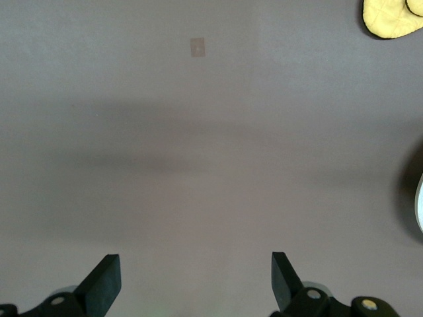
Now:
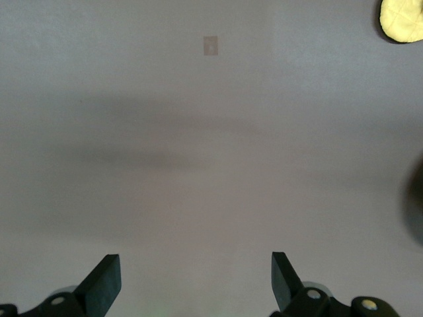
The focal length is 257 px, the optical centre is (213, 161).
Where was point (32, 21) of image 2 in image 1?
[22, 28]
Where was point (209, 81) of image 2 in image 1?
[198, 82]
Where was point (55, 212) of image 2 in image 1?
[50, 216]
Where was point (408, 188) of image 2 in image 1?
[399, 183]
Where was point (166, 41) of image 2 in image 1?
[154, 44]
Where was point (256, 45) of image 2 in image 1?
[242, 45]
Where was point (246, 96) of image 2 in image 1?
[234, 96]
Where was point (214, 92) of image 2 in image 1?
[203, 93]
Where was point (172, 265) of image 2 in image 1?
[168, 266]
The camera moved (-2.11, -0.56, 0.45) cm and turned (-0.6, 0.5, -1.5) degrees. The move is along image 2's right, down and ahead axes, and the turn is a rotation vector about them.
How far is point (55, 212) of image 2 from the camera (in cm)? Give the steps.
In image 1: (50, 216)
Lens distortion: small
Without the rotation = (50, 216) rotated by (0.6, -0.5, 1.5) degrees = (46, 209)
Shift in x = 46 - 55 = -9 px, too small to triangulate
Estimated depth ~ 54.4 cm
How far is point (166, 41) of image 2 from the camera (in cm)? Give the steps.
In image 1: (154, 44)
Lens distortion: small
Without the rotation = (154, 44) rotated by (0.6, -0.5, 1.5) degrees = (154, 39)
Shift in x = 154 - 166 = -12 px
Pixels from centre = 154 - 213 = -59 px
Depth = (focal length * move right - pixels from centre * move ahead) / shift = (257 * (-2.11) - (-59) * 0.45) / (-12) = (-542.27 - (-26.55)) / (-12) = -515.72 / (-12) = 43.0 cm
